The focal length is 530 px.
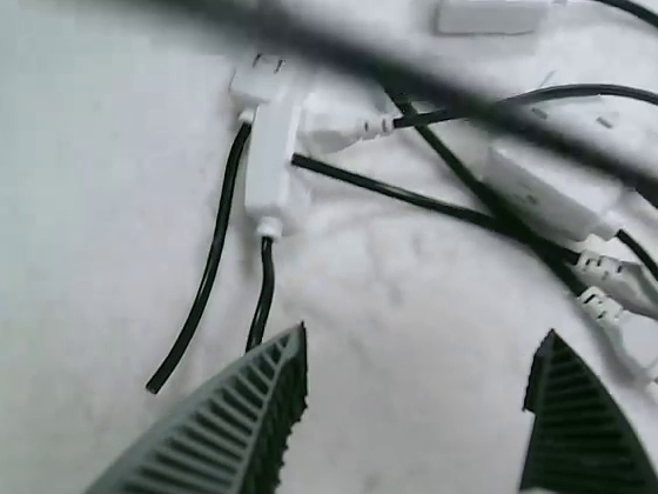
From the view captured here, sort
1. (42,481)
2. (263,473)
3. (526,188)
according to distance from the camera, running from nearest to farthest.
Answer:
(263,473) < (526,188) < (42,481)

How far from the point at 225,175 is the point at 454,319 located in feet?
0.352

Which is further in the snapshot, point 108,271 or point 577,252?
point 108,271

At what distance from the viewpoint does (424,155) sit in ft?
0.690

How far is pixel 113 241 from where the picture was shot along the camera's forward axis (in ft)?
0.734

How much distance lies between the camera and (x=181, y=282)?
0.215 metres

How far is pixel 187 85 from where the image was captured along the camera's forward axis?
23.4 centimetres

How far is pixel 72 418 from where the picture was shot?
0.209 metres

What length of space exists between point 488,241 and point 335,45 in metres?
0.103

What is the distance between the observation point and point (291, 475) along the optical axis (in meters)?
0.193

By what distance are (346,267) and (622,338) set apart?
0.324 feet

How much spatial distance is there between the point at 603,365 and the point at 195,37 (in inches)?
8.33

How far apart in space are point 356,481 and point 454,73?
0.523 feet

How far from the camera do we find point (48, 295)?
22.3 cm

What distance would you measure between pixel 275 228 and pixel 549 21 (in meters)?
0.138

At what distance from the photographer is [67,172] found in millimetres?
235

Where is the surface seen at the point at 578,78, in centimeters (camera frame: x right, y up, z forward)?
(9.7, 6.6, 20.9)

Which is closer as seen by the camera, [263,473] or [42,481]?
[263,473]

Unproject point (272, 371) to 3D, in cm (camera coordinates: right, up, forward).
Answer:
(-1.2, -2.5, 11.0)

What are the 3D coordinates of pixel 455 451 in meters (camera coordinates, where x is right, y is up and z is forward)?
(0.044, -0.071, 0.188)

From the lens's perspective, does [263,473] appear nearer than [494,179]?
Yes

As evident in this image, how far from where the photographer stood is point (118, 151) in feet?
0.763

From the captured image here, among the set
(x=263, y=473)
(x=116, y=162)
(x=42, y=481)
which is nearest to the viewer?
(x=263, y=473)
